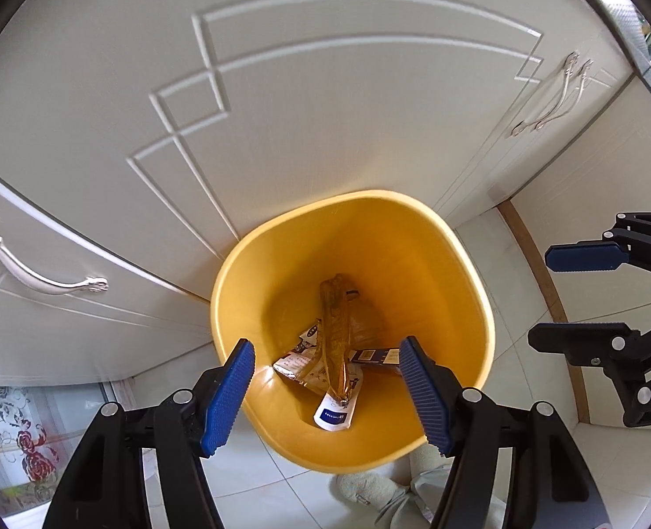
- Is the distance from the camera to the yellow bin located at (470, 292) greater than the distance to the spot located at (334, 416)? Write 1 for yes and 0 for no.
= 0
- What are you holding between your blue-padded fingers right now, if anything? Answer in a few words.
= Nothing, the gripper is empty.
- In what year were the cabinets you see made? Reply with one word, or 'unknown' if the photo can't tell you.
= Unknown
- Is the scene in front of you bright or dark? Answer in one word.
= Bright
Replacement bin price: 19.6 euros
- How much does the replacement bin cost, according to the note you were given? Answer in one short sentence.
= The replacement bin costs 19.6 euros.
